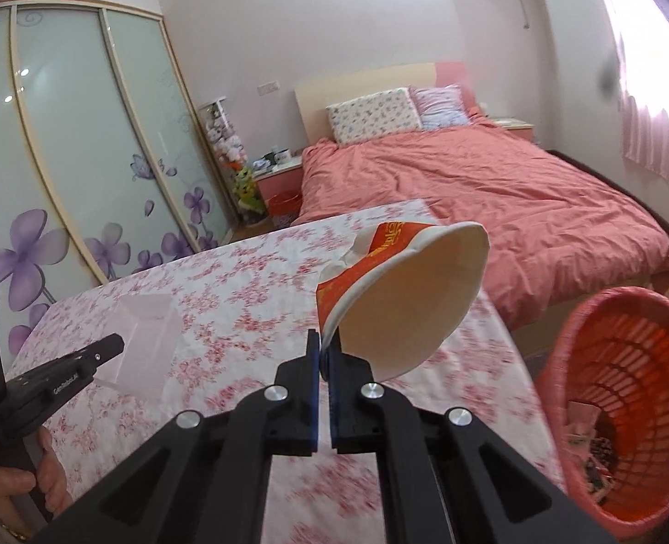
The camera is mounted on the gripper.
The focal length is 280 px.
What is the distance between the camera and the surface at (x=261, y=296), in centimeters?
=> In this image, the depth of the surface at (x=261, y=296) is roughly 35.6 centimeters.
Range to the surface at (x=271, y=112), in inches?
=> The z-distance from the camera to the surface at (x=271, y=112) is 81.9 inches.
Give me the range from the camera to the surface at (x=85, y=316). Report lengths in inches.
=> The surface at (x=85, y=316) appears at a camera distance of 17.9 inches.
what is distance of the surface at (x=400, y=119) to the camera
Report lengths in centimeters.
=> The surface at (x=400, y=119) sits 186.9 centimeters from the camera.
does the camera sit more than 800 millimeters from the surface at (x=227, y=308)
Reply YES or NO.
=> NO
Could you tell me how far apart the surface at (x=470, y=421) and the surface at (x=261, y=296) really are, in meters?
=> Measured point to point, the surface at (x=470, y=421) and the surface at (x=261, y=296) are 0.321 meters apart.
